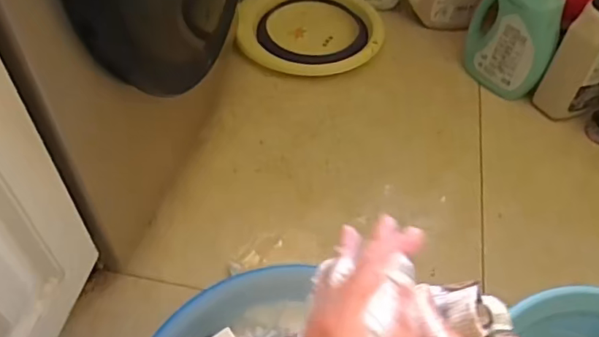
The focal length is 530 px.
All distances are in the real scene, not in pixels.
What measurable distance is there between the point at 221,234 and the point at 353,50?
51.2cm

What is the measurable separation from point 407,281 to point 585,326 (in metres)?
0.582

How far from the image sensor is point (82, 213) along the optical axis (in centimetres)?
62.3

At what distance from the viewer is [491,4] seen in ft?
3.343

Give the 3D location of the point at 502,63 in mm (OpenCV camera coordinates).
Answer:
(401, -206, 1028)

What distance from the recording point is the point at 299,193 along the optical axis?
0.911 m

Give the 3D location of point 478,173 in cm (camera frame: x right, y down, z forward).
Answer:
(32.1, 0.9, 94.0)

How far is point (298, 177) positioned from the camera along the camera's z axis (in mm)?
926

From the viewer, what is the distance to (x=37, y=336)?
1.885 feet

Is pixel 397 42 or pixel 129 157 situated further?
pixel 397 42

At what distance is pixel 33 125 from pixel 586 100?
0.962 m

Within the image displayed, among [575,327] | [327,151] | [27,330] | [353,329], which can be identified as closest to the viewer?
[353,329]

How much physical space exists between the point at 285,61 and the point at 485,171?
0.467 metres

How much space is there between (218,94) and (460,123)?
469mm

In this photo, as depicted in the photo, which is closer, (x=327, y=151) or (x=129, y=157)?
(x=129, y=157)

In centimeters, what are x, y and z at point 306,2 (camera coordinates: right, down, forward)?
(1.5, -36.8, 116.6)

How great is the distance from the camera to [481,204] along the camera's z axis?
0.898 meters

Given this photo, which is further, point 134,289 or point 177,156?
point 177,156

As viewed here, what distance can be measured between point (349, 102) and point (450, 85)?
0.711 feet

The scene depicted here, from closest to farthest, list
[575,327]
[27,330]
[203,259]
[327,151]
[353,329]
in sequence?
[353,329] → [27,330] → [575,327] → [203,259] → [327,151]

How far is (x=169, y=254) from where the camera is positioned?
0.819m

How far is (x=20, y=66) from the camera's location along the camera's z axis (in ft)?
1.519

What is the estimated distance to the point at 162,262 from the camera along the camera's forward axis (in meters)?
0.809
